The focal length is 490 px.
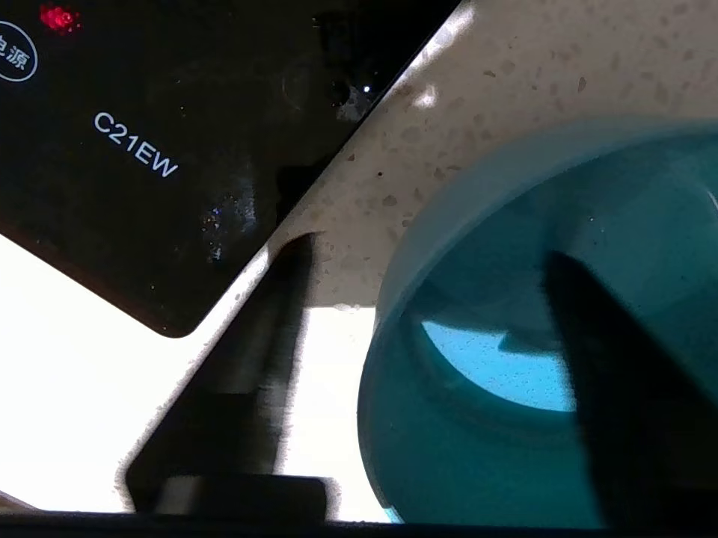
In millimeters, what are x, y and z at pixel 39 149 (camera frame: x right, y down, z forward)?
(-73, -28, 114)

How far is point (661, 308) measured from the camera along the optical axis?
128 mm

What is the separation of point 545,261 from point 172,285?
9.8 cm

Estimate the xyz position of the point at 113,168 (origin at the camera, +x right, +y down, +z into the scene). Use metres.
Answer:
(-0.057, -0.023, 0.115)

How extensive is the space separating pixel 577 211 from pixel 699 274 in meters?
0.038

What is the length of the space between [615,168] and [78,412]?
16.4 centimetres

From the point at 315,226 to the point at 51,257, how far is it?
0.067 m

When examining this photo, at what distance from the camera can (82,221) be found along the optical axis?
0.397ft

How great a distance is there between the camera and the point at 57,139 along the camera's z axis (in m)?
0.113

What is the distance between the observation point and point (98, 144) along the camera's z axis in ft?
0.372

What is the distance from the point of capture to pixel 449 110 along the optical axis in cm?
11.6

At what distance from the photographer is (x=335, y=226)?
126mm

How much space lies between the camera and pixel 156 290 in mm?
129

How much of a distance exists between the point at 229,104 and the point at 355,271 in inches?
2.02

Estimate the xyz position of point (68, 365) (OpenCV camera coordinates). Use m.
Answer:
(-0.083, 0.027, 0.140)

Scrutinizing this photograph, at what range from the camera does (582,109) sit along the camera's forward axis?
0.116m

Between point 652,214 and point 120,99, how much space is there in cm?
12.9

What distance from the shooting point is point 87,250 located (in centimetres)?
12.4
